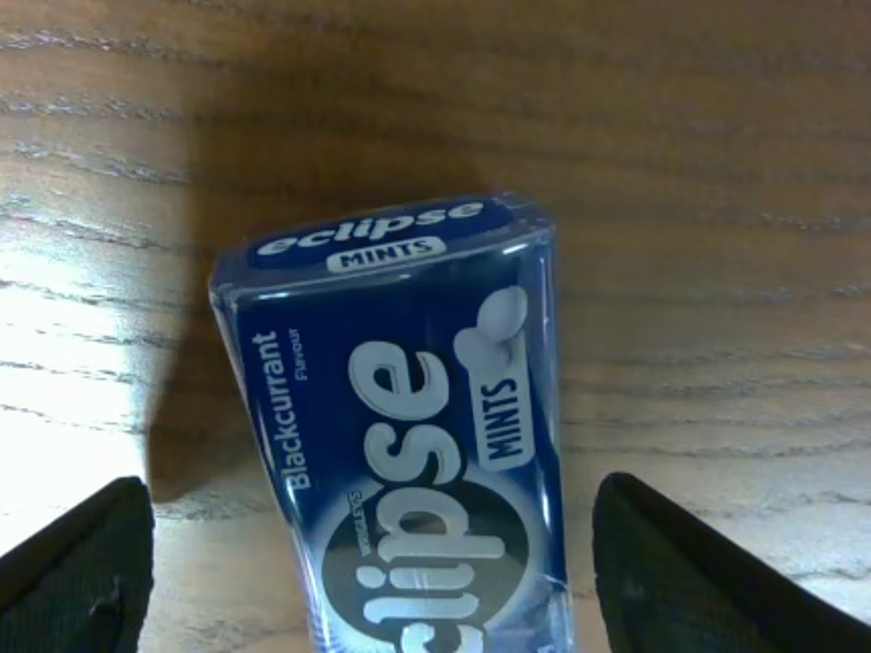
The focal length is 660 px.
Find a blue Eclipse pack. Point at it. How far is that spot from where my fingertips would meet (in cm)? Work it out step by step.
Where the fingertips would meet: at (364, 528), depth: about 9.5 cm
Blue Eclipse pack: at (386, 306), depth: about 7.1 cm
Forward = object depth - fingertip depth = 7.1 - 9.5 = -2.4 cm
Right of the fingertips: about 0.2 cm
Down from the fingertips: about -3.3 cm
Total distance = sqrt(forward^2 + right^2 + down^2) = sqrt((-2.4)^2 + 0.2^2 + (-3.3)^2) = 4.1 cm
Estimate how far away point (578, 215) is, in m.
0.094
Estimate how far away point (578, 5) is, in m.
0.085
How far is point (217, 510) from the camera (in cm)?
10.5
